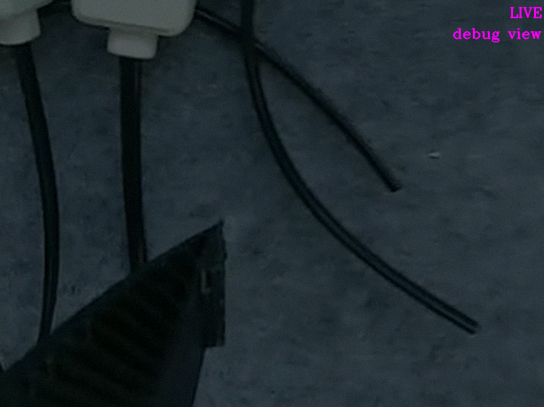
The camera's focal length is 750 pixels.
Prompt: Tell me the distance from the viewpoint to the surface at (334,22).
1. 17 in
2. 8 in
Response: 2

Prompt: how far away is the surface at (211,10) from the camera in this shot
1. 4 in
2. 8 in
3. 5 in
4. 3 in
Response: 2

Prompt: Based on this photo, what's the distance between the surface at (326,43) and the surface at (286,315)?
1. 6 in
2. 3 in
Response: 2

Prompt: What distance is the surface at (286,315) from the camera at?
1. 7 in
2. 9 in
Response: 2

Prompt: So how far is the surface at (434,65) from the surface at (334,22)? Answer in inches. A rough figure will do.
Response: 1 in

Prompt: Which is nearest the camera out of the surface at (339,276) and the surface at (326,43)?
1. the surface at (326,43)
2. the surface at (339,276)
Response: 1

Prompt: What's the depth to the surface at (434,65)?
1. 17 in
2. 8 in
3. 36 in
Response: 2

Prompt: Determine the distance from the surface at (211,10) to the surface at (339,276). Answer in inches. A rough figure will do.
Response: 3 in

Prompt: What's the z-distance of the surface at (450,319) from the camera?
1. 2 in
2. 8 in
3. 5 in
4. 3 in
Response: 2

